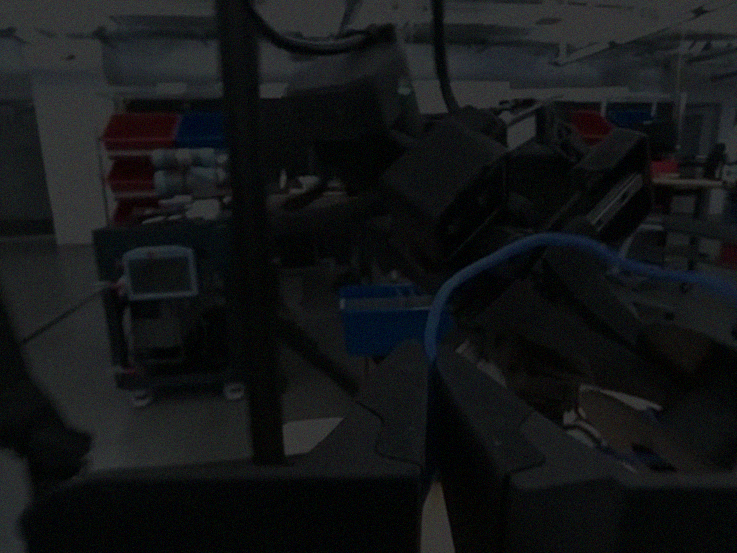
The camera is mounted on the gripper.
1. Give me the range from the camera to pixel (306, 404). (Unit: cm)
232 cm
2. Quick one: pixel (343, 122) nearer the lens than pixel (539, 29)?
yes
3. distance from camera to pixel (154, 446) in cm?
204 cm
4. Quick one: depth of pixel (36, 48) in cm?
478 cm
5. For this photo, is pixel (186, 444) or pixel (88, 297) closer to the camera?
pixel (186, 444)
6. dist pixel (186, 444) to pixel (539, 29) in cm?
483 cm
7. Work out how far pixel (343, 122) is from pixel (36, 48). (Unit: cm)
592 cm
